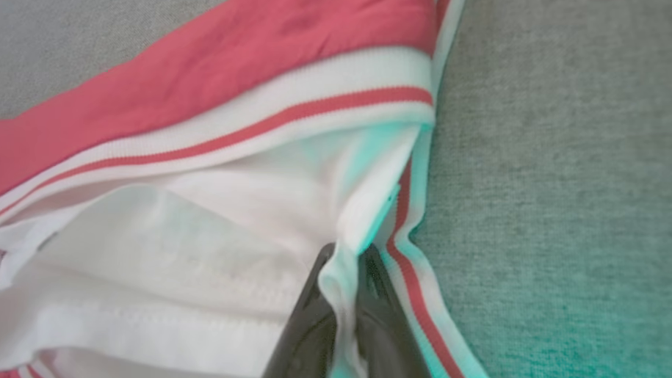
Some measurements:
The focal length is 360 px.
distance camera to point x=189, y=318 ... 10 cm
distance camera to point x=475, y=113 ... 10 cm
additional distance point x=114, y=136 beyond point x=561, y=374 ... 6 cm
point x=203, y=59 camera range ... 12 cm
